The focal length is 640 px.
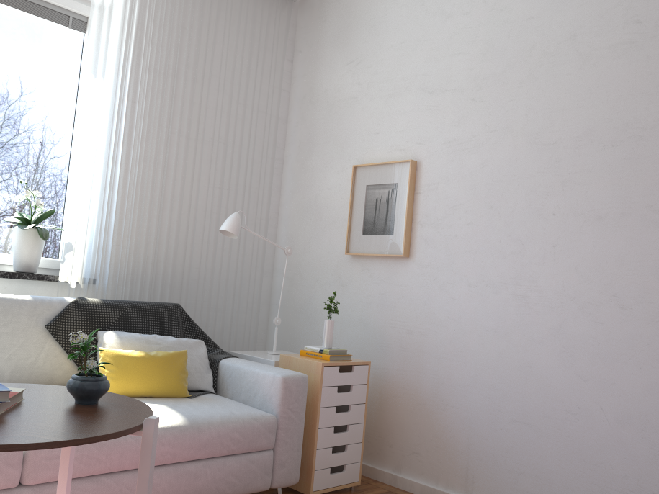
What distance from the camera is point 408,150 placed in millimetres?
3507

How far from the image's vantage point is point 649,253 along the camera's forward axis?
2.57 meters

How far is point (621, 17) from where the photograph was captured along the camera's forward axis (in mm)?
2755

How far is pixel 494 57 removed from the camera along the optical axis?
3.19 m

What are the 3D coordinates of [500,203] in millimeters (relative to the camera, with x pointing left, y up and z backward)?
(-825, 210, -3068)

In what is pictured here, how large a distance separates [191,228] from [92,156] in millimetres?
676

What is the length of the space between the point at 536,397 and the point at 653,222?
90 centimetres

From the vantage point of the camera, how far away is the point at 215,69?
3762 millimetres

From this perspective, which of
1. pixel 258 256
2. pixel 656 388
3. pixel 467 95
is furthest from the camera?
pixel 258 256

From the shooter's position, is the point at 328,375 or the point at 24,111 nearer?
the point at 328,375

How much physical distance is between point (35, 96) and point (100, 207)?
27.5 inches

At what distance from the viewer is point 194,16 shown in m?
3.66

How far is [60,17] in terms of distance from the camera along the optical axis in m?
3.44

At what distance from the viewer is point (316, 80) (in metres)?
4.11

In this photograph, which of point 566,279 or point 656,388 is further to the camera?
point 566,279

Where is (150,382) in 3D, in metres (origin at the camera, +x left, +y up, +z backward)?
(0.75, -0.57, -2.68)

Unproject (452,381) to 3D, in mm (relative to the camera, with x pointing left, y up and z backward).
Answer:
(-608, -664, -3147)

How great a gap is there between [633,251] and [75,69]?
9.71 feet

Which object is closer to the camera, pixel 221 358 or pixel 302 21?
pixel 221 358

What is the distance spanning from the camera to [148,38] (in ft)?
11.3

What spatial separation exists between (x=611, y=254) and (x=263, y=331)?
88.4 inches

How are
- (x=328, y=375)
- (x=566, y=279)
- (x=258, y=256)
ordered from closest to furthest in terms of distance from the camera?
(x=566, y=279) → (x=328, y=375) → (x=258, y=256)

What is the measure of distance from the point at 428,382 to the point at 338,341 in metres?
0.67
